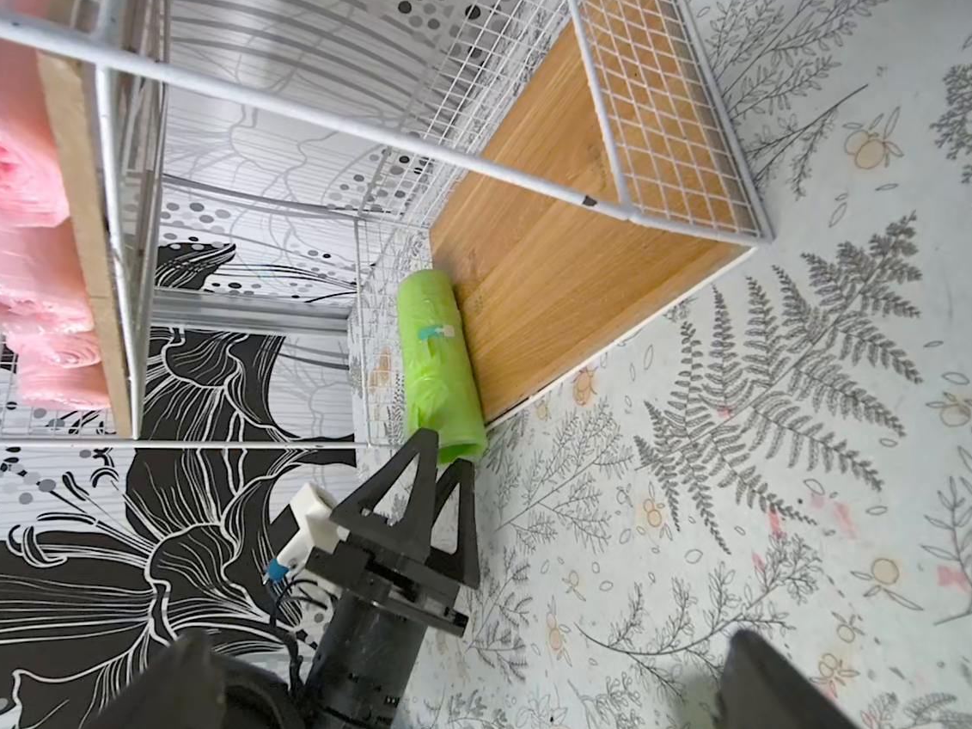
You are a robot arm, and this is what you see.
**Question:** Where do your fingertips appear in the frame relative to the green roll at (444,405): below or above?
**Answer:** In the frame, the fingertips are below the green roll at (444,405).

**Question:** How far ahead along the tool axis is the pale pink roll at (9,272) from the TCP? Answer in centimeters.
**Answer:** Along where the gripper points, the separation between its tips and the pale pink roll at (9,272) is 13.3 cm.

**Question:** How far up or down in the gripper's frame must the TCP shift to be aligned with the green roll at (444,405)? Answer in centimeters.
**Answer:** The up/down offset of the green roll at (444,405) from the tool axis, in the gripper frame, is 13.9 cm down.

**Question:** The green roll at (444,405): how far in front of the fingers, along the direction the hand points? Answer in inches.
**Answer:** The green roll at (444,405) lies ahead of the gripper tips, along the gripper axis, by 11.1 in.

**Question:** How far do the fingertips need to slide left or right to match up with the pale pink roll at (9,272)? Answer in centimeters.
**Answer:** Relative to the jaws, the side-to-side position of the pale pink roll at (9,272) is 16.9 cm to the left.

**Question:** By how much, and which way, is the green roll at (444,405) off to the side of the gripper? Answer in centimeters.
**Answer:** To be in line with the green roll at (444,405), the fingertips should slide 2.0 cm to the left.

